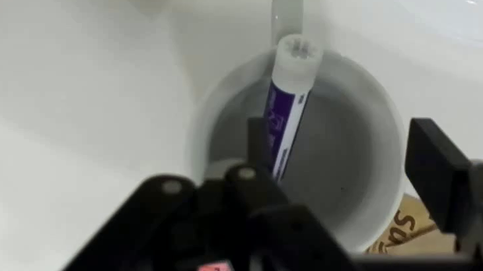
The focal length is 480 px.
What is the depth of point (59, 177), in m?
0.292
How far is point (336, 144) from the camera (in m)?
0.261
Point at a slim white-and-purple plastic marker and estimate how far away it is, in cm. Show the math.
Pixel: (297, 53)
Edge pixels: (267, 101), (303, 111)
Apparent size = sqrt((303 - 267)^2 + (111 - 101)^2) = 37 px
True size: about 1.6 cm
Distance from the camera = focal length * true size / apparent size = 480 * 1.6 / 37 = 20.8 cm
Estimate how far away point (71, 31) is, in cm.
30.2
